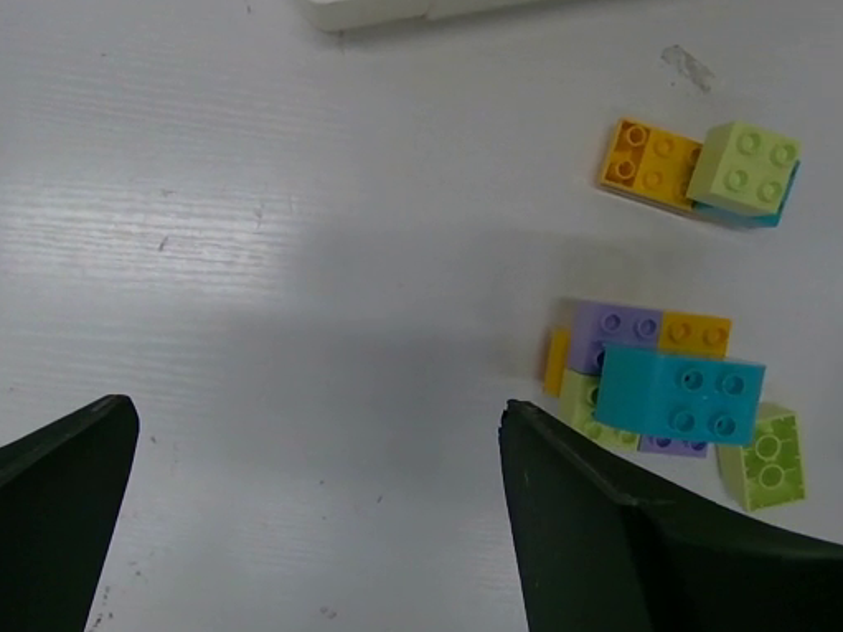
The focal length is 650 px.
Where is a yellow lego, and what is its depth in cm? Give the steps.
Location: (650, 165)
Opposite edges: (644, 200), (665, 132)
Apparent size = sqrt((665 - 644)^2 + (200 - 132)^2) = 71 px
Actual size ≈ 3.2 cm
Distance from the camera = focal length * actual size / apparent size = 650 * 3.2 / 71 = 29.3 cm
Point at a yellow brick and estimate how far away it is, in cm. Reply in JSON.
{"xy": [561, 335], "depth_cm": 31.4}
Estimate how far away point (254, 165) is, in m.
0.318
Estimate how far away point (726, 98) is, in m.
0.324
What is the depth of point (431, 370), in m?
0.334
